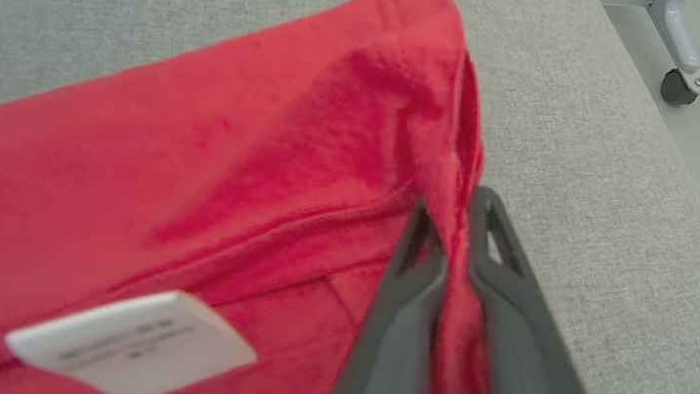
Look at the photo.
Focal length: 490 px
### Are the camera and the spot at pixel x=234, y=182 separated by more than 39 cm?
No.

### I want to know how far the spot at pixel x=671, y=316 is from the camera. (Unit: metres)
0.198 m.

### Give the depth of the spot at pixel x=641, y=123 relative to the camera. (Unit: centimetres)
25.5 cm.

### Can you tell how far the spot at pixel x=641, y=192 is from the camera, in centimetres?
22.8 cm.

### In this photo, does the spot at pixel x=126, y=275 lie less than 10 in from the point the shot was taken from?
Yes.

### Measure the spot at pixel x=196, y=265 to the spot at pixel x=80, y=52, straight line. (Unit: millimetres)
117 mm.

